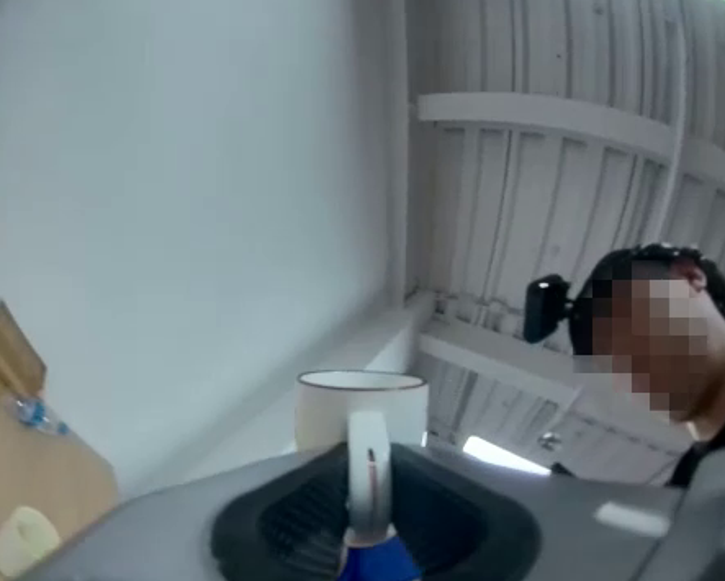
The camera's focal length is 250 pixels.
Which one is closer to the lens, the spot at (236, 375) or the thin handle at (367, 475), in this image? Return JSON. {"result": "thin handle at (367, 475)"}
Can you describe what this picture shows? A low, tilted view shows a white mug with a dark rim on a grey and black surface, with a person wearing a head-mounted device at the right beneath a white ribbed ceiling.
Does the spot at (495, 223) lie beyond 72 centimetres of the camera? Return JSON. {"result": true}
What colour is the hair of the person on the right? Black
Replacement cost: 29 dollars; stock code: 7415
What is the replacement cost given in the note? 29 dollars
